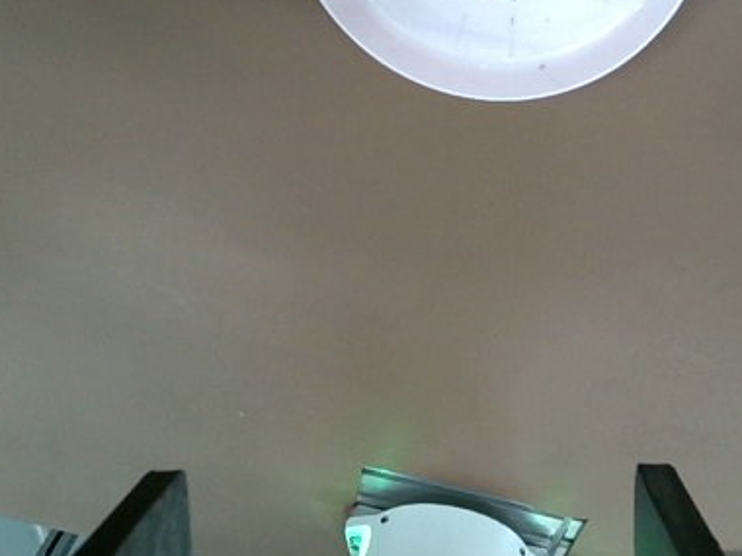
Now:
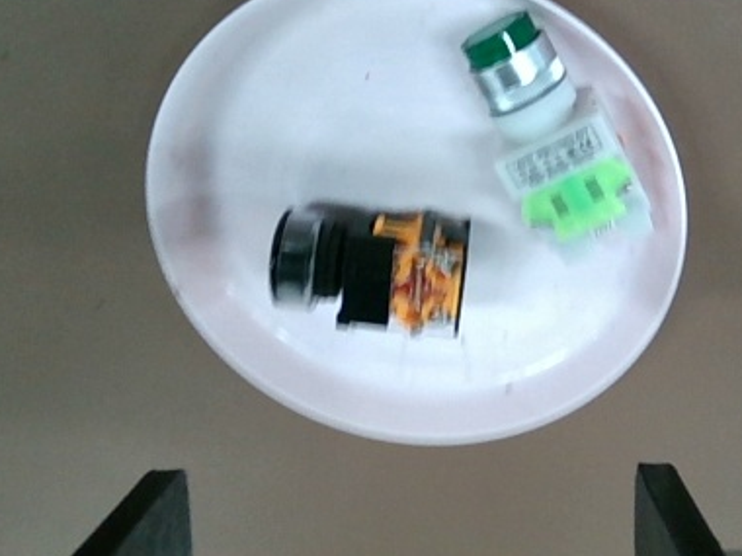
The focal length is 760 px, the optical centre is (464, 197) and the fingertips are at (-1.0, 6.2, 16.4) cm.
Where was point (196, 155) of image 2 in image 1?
out of view
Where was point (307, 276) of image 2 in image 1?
out of view
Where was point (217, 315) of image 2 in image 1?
out of view
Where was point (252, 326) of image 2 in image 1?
out of view
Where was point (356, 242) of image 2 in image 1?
out of view
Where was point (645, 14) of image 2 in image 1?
out of view
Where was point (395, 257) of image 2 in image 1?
out of view
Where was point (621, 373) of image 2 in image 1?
[637, 54]
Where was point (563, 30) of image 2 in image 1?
out of view
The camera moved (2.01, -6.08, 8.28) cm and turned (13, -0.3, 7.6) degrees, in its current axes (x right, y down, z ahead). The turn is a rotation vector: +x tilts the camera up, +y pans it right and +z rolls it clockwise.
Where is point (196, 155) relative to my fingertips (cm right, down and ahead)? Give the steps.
Match in image 1: out of view, so can't triangulate
Depth ≈ 26.9 cm
Right of the camera = (x - centre x) · depth / focal length = (196 - 464) · 26.9 / 760 = -9.5 cm
Down from the camera = (y - centre y) · depth / focal length = (155 - 197) · 26.9 / 760 = -1.5 cm
Offset = (right, down, depth) - fingertips = (-9.5, -1.5, 26.9) - (-1.0, 6.2, 16.4) = (-8.5, -7.7, 10.5) cm
Between the fingers? no
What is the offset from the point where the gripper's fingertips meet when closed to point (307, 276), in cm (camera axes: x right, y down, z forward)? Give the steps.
Match in image 1: out of view, so can't triangulate
Depth ≈ 25.8 cm
Right of the camera = (x - centre x) · depth / focal length = (307 - 464) · 25.8 / 760 = -5.3 cm
Down from the camera = (y - centre y) · depth / focal length = (276 - 197) · 25.8 / 760 = 2.7 cm
Offset = (right, down, depth) - fingertips = (-5.3, 2.7, 25.8) - (-1.0, 6.2, 16.4) = (-4.3, -3.5, 9.4) cm
Between the fingers? no
